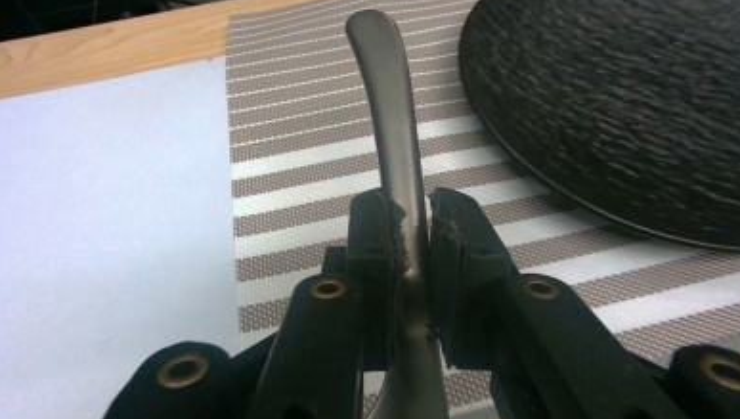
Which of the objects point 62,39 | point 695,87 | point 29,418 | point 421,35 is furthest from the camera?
point 62,39

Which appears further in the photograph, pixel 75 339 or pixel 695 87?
pixel 695 87

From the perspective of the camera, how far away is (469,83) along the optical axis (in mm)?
203

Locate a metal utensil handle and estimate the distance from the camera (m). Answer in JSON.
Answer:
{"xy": [392, 125], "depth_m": 0.121}

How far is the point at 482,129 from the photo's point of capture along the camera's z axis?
0.717 feet

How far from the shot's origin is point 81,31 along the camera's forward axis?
31.7 cm

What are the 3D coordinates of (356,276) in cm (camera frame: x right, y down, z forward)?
(-0.3, 1.3, 7.8)

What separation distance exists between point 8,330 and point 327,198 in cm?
14.8

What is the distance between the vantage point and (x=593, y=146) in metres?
0.20

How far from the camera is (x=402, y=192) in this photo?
0.361 feet

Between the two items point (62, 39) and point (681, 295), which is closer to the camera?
point (681, 295)

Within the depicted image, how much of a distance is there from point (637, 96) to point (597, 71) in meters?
0.02

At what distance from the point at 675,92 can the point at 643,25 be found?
0.167 ft

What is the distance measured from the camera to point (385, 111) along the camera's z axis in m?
0.12

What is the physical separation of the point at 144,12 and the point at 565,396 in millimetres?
1581

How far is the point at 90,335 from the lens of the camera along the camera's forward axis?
0.17m

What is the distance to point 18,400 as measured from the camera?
162 mm

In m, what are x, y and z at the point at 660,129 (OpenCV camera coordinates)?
(0.142, -0.039, 0.202)
